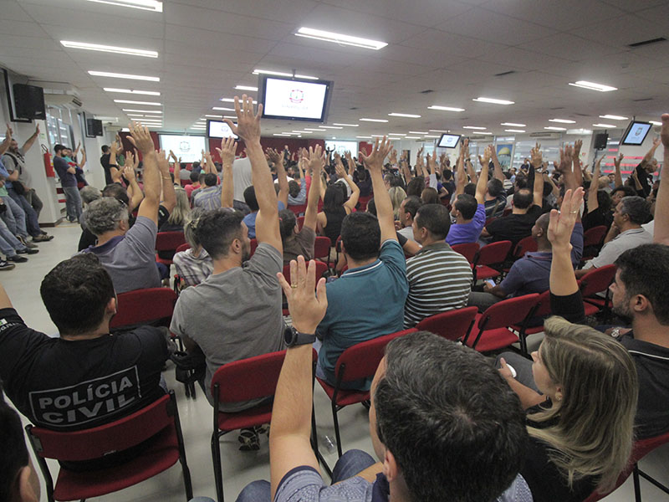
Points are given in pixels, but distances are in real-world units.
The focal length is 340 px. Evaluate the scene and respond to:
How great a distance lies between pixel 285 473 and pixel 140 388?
97cm

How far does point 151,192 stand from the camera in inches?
96.3

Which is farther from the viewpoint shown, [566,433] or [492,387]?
[566,433]

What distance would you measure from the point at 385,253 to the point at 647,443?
1371mm

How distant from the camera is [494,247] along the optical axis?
387 centimetres

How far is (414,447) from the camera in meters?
0.57

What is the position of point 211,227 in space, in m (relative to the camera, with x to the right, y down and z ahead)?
(-0.66, -0.13, 1.82)

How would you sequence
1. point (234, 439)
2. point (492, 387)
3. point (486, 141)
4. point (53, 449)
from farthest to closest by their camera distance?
point (486, 141) → point (234, 439) → point (53, 449) → point (492, 387)

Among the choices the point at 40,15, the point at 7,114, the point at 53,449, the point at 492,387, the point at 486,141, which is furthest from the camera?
the point at 486,141

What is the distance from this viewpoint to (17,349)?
1.27 metres

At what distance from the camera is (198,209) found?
2.94 m

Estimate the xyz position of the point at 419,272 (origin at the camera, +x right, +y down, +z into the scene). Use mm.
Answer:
(564, 142, 2254)

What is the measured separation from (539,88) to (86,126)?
15.6 m

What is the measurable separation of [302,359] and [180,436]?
1019 millimetres

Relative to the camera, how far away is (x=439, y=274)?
2.25 meters

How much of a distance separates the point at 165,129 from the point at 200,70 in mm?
17904

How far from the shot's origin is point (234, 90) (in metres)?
8.56

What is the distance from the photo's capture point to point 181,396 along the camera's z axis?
2.54m

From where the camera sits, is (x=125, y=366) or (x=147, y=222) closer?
(x=125, y=366)

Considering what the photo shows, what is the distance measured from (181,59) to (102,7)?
215 cm

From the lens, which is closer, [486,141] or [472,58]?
[472,58]

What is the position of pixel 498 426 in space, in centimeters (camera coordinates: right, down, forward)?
(27, 29, 57)

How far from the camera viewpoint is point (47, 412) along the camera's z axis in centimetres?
129
